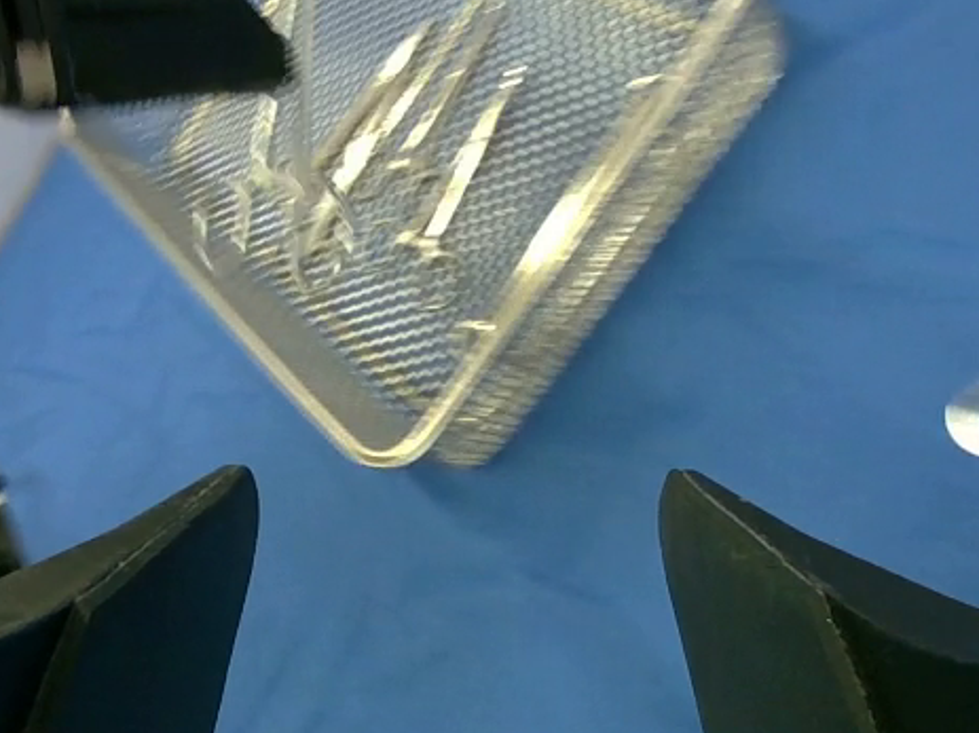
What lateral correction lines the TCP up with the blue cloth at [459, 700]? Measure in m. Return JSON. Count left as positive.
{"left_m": -0.003}

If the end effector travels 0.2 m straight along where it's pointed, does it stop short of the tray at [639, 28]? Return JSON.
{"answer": true}

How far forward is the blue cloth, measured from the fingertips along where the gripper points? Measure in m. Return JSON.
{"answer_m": 0.036}

